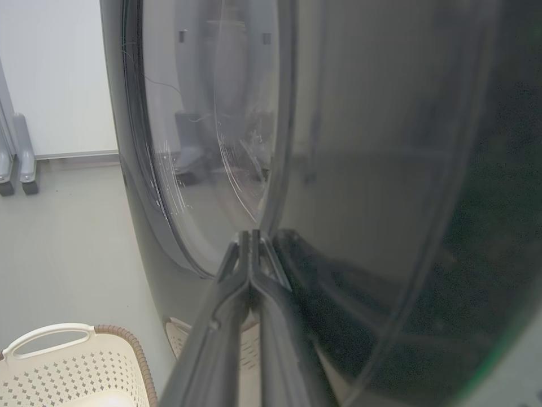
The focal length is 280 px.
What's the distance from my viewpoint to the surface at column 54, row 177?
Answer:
~39.8 inches.
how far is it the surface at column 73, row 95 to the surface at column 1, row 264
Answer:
~25.2 inches.
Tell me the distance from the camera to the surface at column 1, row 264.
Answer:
~24.2 inches.
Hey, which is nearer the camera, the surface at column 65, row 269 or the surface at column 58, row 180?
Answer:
The surface at column 65, row 269.
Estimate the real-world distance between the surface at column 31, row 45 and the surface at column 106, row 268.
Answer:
~30.7 inches.
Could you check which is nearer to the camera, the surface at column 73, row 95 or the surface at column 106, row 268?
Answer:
The surface at column 106, row 268.
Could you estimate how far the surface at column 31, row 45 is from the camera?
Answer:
~32.4 inches.
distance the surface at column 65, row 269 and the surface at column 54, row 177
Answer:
~21.9 inches.
